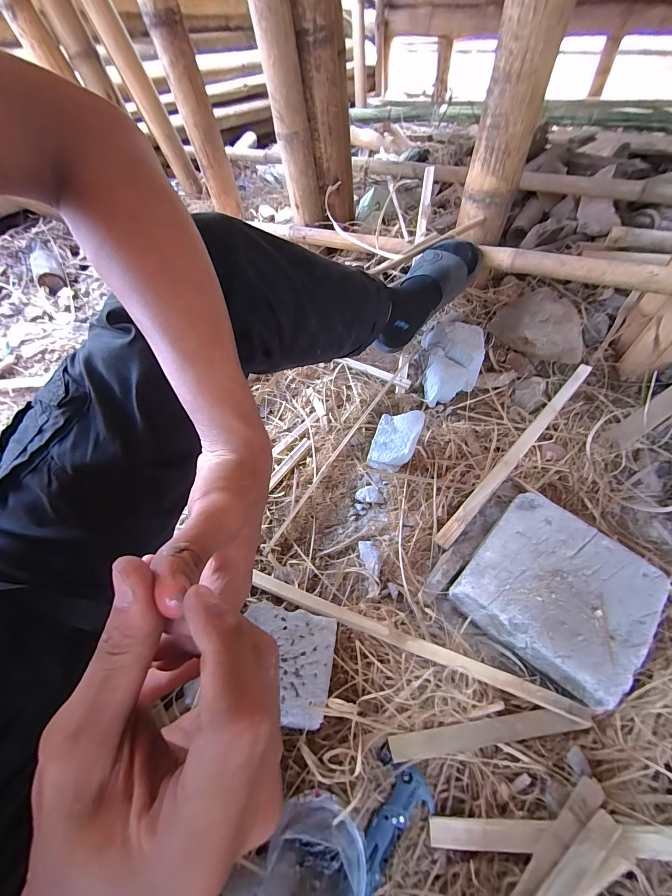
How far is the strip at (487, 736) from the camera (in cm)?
38.3
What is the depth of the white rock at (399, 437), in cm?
59.2
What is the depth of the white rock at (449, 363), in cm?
71.5
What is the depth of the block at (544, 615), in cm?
45.9
